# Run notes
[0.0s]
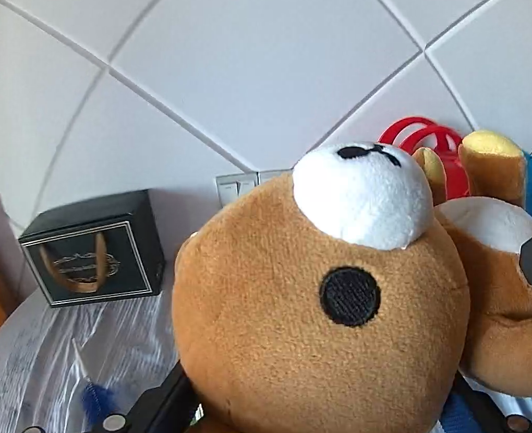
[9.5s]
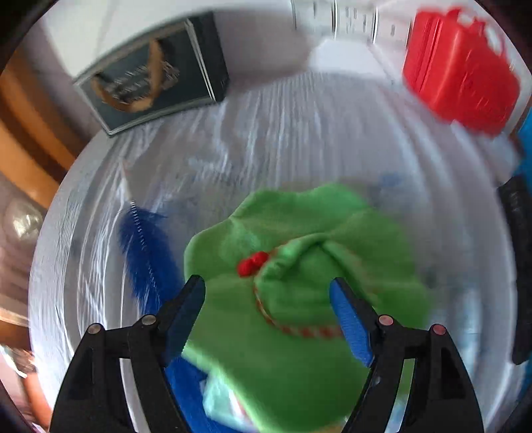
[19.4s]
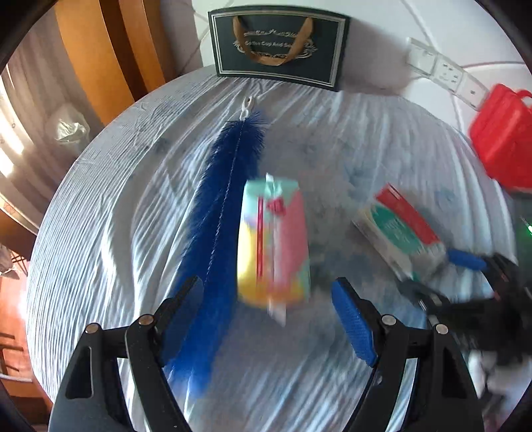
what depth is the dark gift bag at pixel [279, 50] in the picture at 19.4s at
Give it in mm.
290 mm
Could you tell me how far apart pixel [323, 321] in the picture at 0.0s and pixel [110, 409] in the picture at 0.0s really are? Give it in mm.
470 mm
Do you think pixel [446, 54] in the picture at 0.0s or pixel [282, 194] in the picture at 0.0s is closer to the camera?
pixel [282, 194] in the picture at 0.0s
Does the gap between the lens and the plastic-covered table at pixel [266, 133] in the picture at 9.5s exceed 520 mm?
no
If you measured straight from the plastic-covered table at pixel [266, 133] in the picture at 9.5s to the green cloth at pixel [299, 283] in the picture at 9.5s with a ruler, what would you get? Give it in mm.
207 mm
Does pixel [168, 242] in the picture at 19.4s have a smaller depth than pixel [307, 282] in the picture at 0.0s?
no
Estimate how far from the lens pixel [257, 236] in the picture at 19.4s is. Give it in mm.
125 mm
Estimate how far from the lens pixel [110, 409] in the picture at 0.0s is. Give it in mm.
375 mm
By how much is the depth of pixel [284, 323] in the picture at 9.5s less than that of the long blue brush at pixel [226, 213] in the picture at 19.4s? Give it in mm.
84 mm
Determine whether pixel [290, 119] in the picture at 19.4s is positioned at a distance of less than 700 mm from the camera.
yes
